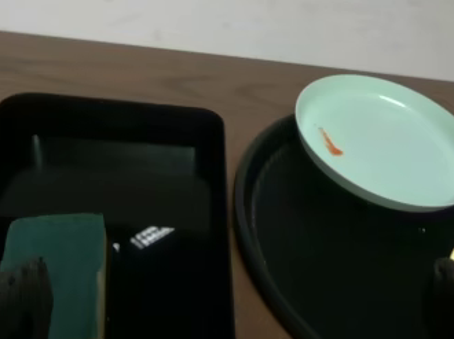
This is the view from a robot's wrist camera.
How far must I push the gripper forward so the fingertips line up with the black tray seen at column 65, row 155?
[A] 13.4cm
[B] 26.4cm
[B] 26.4cm
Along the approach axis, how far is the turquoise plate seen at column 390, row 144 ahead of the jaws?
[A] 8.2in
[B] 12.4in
[B] 12.4in
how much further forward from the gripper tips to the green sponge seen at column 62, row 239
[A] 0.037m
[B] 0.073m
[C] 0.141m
[C] 0.141m
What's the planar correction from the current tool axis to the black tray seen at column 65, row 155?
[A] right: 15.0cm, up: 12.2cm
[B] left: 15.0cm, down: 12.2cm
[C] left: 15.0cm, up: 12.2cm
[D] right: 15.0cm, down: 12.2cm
[B] left: 15.0cm, down: 12.2cm
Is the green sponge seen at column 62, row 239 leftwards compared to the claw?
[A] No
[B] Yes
[B] Yes
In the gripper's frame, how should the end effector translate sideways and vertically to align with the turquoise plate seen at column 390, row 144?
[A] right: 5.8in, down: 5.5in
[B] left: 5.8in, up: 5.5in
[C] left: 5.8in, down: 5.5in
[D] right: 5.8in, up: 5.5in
[A] right: 5.8in, down: 5.5in
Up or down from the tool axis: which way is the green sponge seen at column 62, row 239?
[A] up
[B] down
[B] down
